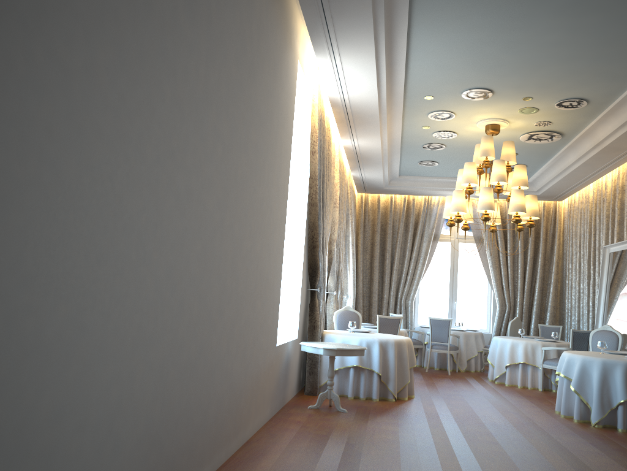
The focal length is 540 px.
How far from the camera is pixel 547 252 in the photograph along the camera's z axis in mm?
13271

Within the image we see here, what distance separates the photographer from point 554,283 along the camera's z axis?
12891 mm

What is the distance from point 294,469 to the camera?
4182 millimetres

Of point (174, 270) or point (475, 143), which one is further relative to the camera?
point (475, 143)

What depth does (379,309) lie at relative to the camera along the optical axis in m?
13.6

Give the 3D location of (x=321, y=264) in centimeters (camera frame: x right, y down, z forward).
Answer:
(11, 42, 777)

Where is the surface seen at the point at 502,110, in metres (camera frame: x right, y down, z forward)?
(2.84, -1.89, 8.18)

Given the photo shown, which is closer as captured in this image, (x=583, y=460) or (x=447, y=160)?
(x=583, y=460)

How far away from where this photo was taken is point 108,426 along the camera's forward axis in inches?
95.6

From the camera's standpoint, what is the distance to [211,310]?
147 inches

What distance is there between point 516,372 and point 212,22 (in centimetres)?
859

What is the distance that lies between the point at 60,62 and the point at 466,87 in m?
6.40

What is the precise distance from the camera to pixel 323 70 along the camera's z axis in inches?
259

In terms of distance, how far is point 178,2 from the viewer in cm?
293

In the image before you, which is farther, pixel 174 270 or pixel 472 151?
pixel 472 151

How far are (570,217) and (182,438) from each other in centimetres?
1164

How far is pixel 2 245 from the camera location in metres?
1.71

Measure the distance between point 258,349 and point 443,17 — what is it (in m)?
3.88

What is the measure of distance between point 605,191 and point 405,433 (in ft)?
24.7

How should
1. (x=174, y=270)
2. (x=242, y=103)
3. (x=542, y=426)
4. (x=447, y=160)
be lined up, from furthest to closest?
(x=447, y=160) > (x=542, y=426) > (x=242, y=103) > (x=174, y=270)

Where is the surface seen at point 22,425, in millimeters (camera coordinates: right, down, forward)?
(-992, 648, 1850)

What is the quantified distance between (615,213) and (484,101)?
4.04 meters

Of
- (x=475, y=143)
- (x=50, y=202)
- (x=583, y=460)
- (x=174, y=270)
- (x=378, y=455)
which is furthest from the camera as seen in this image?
(x=475, y=143)
